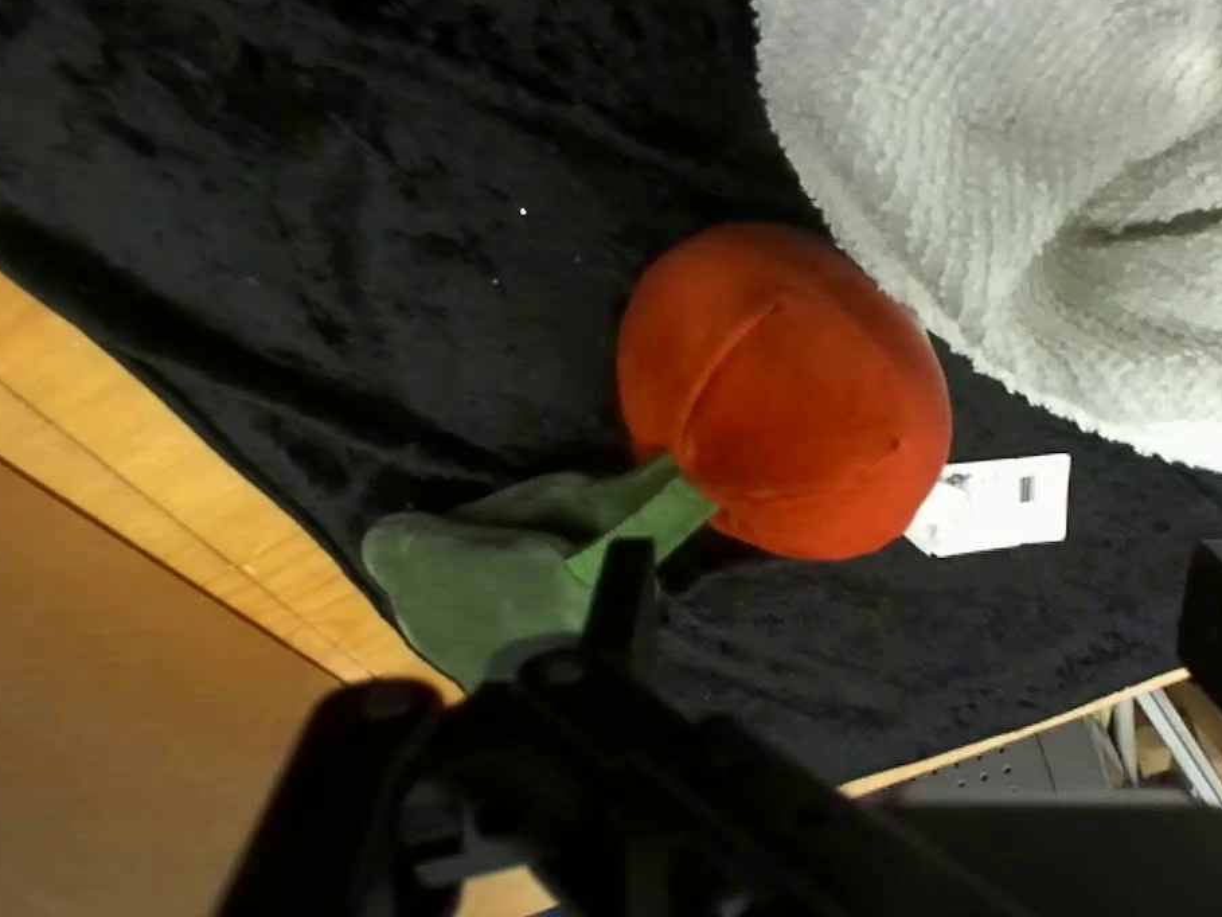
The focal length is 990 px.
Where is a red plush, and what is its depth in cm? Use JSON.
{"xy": [783, 387], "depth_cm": 20.6}
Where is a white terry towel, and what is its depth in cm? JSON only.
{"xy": [1201, 168], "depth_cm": 19.5}
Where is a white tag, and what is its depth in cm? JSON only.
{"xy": [992, 508], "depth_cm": 29.9}
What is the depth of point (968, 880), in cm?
7.5
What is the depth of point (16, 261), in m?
0.245
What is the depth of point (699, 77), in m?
0.225
